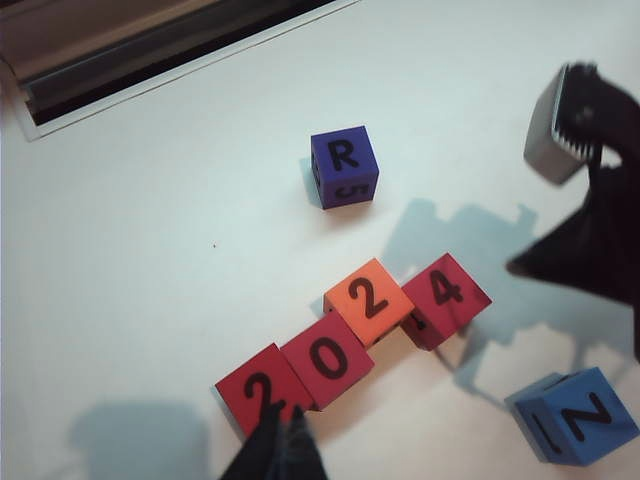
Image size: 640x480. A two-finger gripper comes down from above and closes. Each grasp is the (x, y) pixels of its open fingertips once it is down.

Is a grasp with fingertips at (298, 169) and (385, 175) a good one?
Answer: Yes

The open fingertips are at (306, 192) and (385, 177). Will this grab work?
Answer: Yes

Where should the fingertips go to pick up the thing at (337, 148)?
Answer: [[304, 179], [379, 164]]

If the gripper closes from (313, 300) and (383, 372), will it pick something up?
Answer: Yes

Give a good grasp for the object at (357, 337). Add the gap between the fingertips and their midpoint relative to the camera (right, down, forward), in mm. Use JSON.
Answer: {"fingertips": [[315, 292], [381, 381]], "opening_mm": 87, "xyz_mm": [15, 76, 366]}

